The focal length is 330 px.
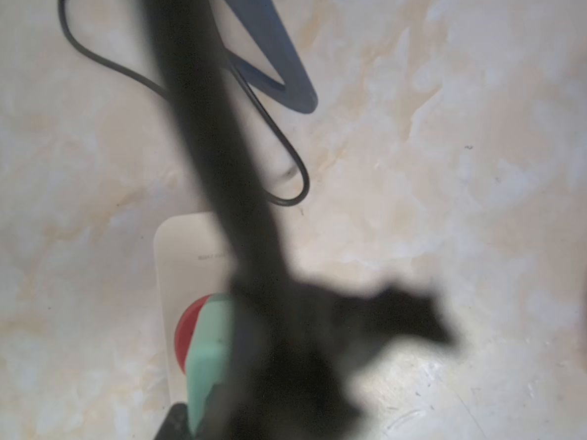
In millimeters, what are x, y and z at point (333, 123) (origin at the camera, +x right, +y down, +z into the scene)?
(16, -39, 151)

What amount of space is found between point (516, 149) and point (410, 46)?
0.200 ft

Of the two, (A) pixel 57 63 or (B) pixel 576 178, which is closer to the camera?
(A) pixel 57 63

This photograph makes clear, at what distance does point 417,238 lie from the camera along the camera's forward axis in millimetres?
159

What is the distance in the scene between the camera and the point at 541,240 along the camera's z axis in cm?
16.7

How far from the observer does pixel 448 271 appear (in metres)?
0.162

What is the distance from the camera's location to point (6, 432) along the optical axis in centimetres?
13.6

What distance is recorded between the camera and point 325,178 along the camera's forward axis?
0.498 feet

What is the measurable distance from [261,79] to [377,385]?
13.7 cm

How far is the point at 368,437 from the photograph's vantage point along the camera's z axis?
16.2cm

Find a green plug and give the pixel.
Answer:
[208,347]

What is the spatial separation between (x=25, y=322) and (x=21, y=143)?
0.078m

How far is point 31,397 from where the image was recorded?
0.449 feet

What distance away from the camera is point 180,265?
5.69 inches

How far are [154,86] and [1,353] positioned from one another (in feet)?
0.451

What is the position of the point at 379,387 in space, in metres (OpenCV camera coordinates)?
(0.037, 0.071, 0.161)

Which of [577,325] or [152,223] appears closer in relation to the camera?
[152,223]
